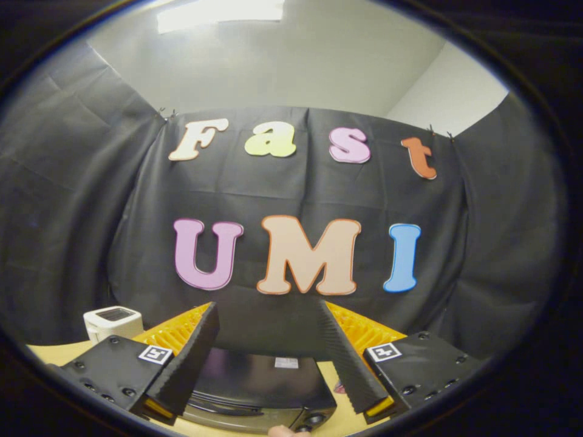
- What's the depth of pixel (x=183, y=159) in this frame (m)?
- Its depth is about 0.806m.
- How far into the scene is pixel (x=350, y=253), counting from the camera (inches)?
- Looks like 25.7in.
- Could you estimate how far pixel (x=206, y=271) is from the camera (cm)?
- Roughly 64.4cm.
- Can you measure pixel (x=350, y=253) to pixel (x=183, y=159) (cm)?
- Close to 86.0cm.
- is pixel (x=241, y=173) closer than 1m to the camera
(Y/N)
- Y.
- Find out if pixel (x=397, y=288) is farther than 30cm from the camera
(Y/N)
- Y.
